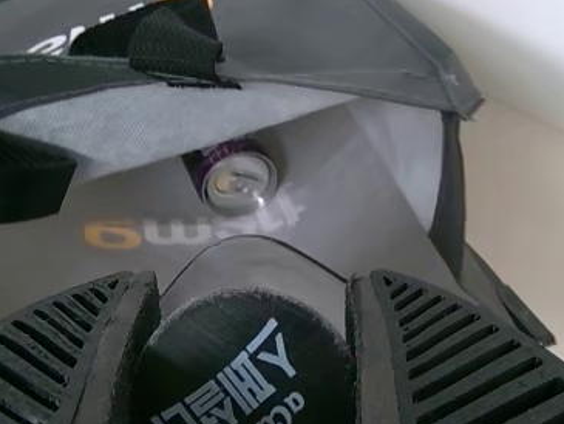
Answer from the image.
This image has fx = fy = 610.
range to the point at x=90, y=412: 7.9 centimetres
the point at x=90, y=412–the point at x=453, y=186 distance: 17.7 centimetres
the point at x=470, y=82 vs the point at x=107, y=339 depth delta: 9.0 centimetres
